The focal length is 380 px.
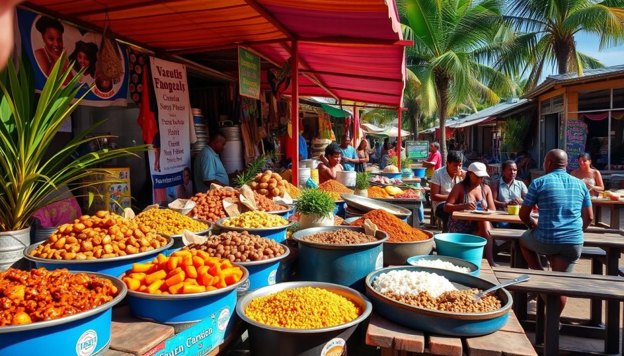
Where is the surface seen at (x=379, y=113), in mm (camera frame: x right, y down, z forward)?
(6835, -6557, 39000)

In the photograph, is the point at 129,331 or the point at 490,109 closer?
the point at 129,331

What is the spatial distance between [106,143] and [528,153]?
51.6 feet

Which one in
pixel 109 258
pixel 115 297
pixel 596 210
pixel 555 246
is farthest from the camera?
pixel 596 210

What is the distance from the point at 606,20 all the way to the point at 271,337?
1532 cm

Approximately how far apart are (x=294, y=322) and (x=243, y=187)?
1897 mm

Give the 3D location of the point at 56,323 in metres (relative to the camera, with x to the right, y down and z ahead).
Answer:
(-0.87, 0.50, 1.32)

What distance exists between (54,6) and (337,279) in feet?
11.4

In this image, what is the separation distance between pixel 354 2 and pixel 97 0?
226 centimetres

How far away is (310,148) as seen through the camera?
39.5 feet

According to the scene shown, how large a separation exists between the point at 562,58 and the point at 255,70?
46.5ft

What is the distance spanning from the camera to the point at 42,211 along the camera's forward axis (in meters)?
3.66

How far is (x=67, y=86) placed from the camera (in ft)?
8.20

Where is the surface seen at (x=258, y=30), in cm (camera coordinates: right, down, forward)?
(-62, -170, 443)

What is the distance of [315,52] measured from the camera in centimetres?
560

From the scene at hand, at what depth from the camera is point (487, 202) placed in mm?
5000

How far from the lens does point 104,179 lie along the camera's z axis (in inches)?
167

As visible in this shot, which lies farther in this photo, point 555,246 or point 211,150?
point 211,150

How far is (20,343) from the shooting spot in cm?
129

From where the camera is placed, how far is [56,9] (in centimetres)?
357

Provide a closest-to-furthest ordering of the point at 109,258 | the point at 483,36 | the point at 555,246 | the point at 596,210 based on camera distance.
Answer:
the point at 109,258 < the point at 555,246 < the point at 596,210 < the point at 483,36

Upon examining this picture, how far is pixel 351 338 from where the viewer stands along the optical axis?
2035 mm

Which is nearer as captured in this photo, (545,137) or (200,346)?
(200,346)
